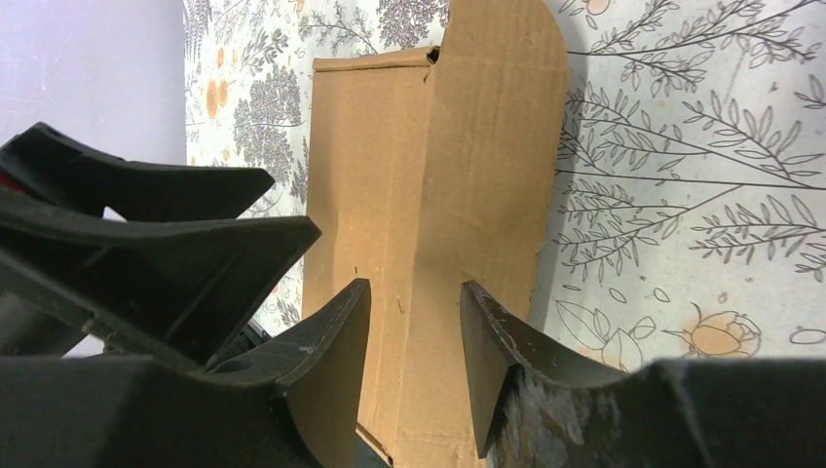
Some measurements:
Please estimate the fingertips' distance from the cardboard seen at (437,122). Measure in m. Round it. Approximately 0.06 m.
